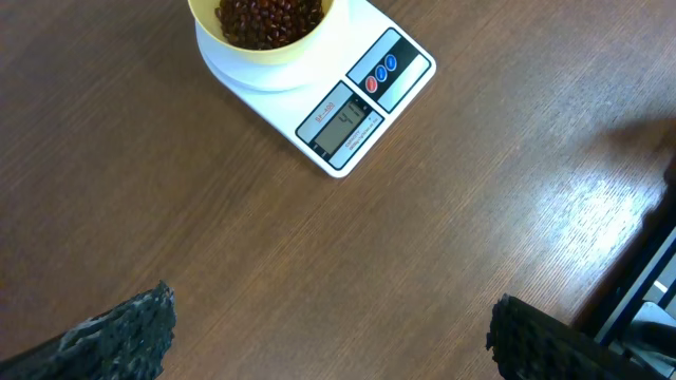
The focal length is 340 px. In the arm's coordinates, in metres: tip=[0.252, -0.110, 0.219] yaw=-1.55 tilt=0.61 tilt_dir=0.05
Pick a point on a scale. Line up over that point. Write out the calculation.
Scale: at (332, 98)
Spot straight below the gripper: (341, 263)
Offset right in the picture ≈ -0.009 m
Offset up in the picture ≈ 0.151 m
Picture right, in the arm's axes = (cos(yaw), sin(yaw)) = (cos(-1.55), sin(-1.55)) = (0.021, -1.000)
Picture up, in the arm's axes = (-sin(yaw), cos(yaw)) = (1.000, 0.021)
Move = offset right × picture right + offset up × picture up = -0.009 × (0.021, -1.000) + 0.151 × (1.000, 0.021) = (0.151, 0.012) m
New position = tip + move = (0.252, -0.110) + (0.151, 0.012) = (0.403, -0.098) m
Length of the move = √(0.151² + 0.012²) = 0.151 m
Lined up to begin with (within 0.02 m)? 0.151 ≥ 0.02, so no
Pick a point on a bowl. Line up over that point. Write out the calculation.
Bowl: at (280, 56)
Spot straight below the gripper: (341, 263)
Offset right in the picture ≈ -0.050 m
Offset up in the picture ≈ 0.167 m
Picture right, in the arm's axes = (cos(yaw), sin(yaw)) = (cos(-1.55), sin(-1.55)) = (0.021, -1.000)
Picture up, in the arm's axes = (-sin(yaw), cos(yaw)) = (1.000, 0.021)
Move = offset right × picture right + offset up × picture up = -0.050 × (0.021, -1.000) + 0.167 × (1.000, 0.021) = (0.166, 0.054) m
New position = tip + move = (0.252, -0.110) + (0.166, 0.054) = (0.418, -0.056) m
Length of the move = √(0.166² + 0.054²) = 0.175 m
Lined up to begin with (within 0.02 m)? 0.175 ≥ 0.02, so no
